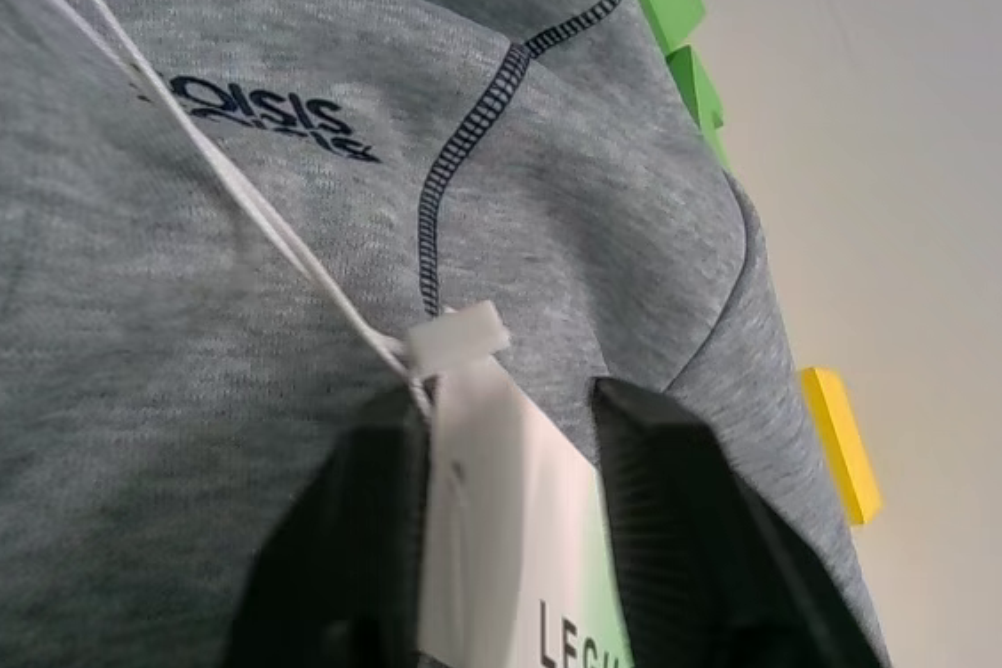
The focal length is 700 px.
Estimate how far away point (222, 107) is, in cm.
11.8
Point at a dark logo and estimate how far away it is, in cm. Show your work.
Location: (265, 111)
Edges: (167, 82), (354, 134)
Size in the image = √((354 − 167)² + (134 − 82)²) = 194 px
True size ≈ 3.4 cm
Distance from the camera = focal length × true size / size in the image = 700 × 3.4 / 194 = 12.3 cm
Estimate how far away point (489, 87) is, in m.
0.15
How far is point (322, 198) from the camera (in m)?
0.12
